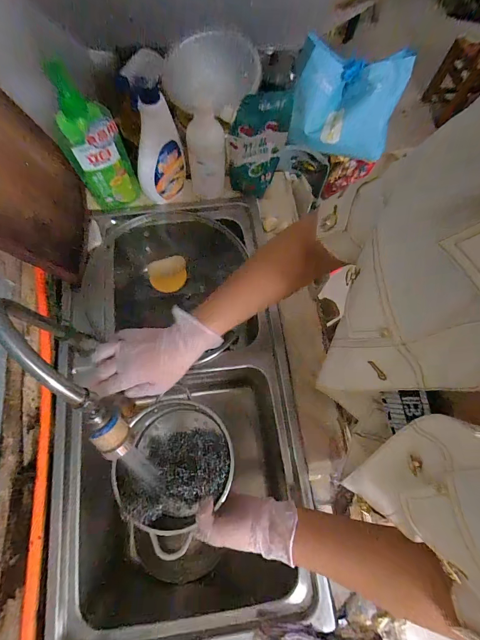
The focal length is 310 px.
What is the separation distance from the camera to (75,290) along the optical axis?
57.6 cm

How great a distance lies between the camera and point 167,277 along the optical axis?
21.43 inches

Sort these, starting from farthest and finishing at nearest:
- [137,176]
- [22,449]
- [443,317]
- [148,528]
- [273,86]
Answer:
[273,86], [137,176], [22,449], [148,528], [443,317]

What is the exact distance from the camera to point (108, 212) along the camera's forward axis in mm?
624

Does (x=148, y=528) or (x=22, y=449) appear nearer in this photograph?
(x=148, y=528)

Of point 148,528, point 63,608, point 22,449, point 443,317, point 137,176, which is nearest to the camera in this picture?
point 443,317

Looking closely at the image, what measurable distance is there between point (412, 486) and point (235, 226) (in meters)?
0.53

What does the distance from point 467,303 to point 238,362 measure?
38.5cm

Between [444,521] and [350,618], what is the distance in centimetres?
33.8

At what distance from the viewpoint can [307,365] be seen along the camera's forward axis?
0.57m

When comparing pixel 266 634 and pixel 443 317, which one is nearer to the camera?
pixel 443 317

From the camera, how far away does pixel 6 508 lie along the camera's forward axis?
47.5 centimetres

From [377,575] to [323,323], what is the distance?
1.192ft

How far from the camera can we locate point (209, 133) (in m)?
0.54

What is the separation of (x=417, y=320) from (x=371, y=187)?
145mm

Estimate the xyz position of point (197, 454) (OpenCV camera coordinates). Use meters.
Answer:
(-0.060, 0.187, 0.435)

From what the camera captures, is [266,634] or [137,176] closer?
[266,634]

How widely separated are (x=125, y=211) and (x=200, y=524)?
56.1cm

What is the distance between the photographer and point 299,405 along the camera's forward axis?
0.55 m

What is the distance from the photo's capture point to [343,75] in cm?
79.9

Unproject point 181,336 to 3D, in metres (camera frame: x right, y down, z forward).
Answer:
(-0.075, 0.020, 0.394)

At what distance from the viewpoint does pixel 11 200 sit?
19.29 inches

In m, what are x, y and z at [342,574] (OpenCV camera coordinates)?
(0.115, 0.285, 0.348)
